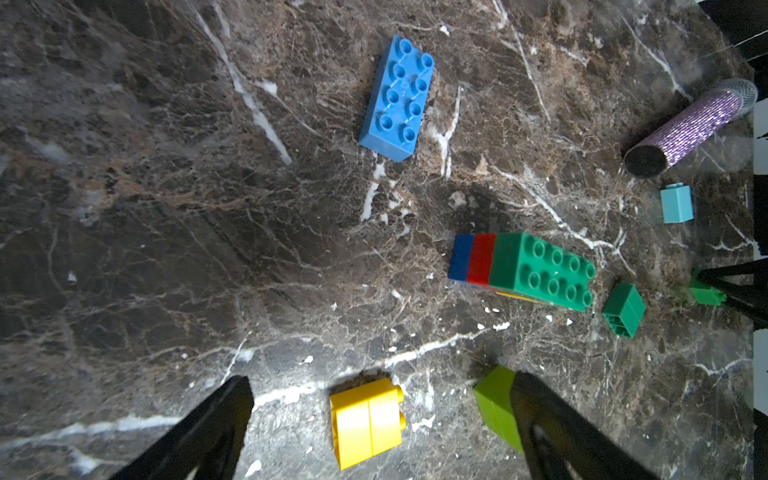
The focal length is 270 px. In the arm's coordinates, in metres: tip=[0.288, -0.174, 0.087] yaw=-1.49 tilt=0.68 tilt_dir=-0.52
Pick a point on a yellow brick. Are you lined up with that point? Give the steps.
Yellow brick: at (368, 423)
Where the gripper would land, going straight down: (326, 332)
Offset right in the image ≈ 0.021 m
Offset up in the image ≈ -0.047 m
Image right, in the arm's axes = (cos(yaw), sin(yaw)) = (cos(-1.49), sin(-1.49)) = (0.081, -0.997)
Image up, in the arm's axes = (-sin(yaw), cos(yaw)) = (0.997, 0.081)
Move = offset right × image right + offset up × image up = 0.021 × (0.081, -0.997) + (-0.047) × (0.997, 0.081) = (-0.045, -0.025) m
Target = tip + move = (0.288, -0.174) + (-0.045, -0.025) = (0.243, -0.199) m
Distance to move = √((-0.045)² + (-0.025)²) = 0.051 m
Lined up (within 0.02 m)? 0.051 ≥ 0.02, so no
